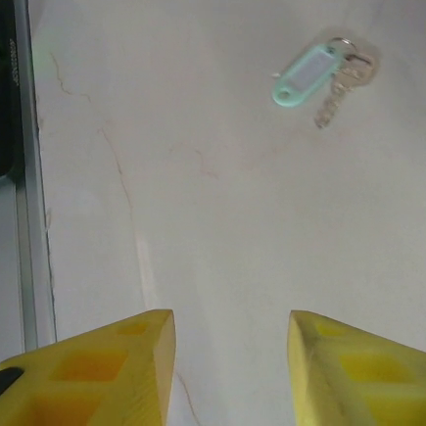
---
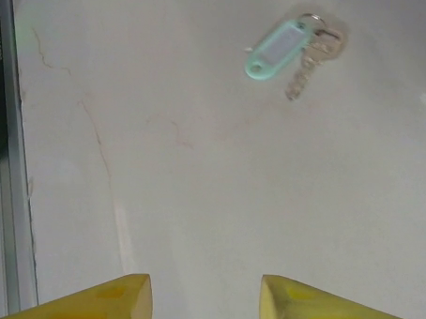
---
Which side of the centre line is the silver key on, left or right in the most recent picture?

Right

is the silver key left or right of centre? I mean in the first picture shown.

Right

